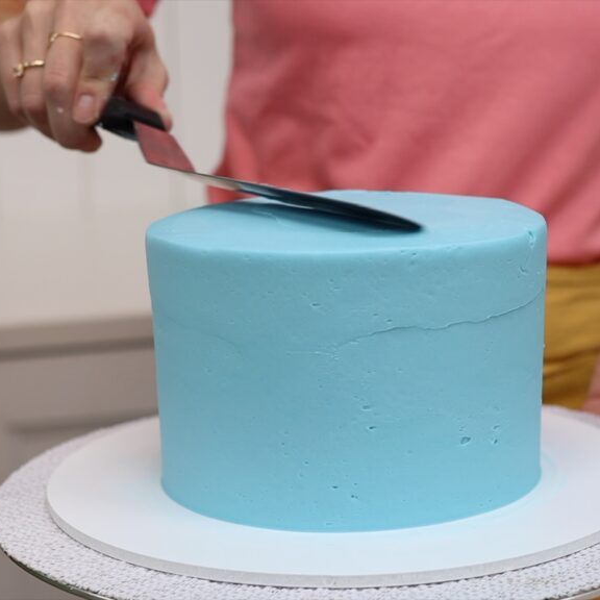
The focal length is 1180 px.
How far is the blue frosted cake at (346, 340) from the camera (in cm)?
51.8
